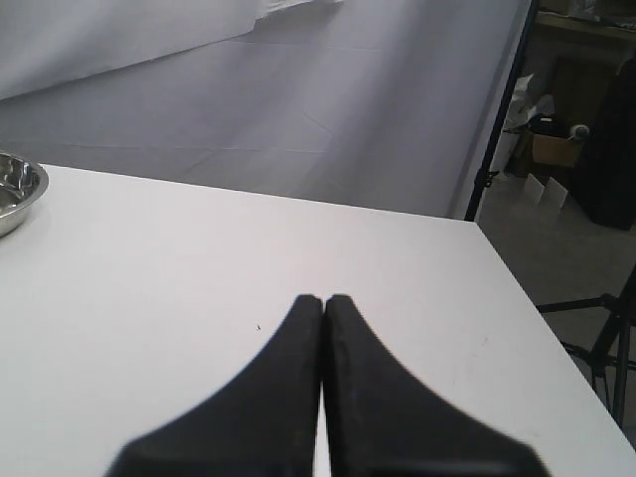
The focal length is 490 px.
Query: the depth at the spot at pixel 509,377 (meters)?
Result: 0.360 m
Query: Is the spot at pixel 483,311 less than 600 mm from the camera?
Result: yes
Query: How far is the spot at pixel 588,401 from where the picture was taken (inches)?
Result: 13.8 in
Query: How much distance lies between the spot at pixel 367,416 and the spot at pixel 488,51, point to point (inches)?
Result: 30.8 in
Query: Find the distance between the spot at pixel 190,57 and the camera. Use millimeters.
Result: 723 mm
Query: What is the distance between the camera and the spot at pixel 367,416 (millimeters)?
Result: 65 mm
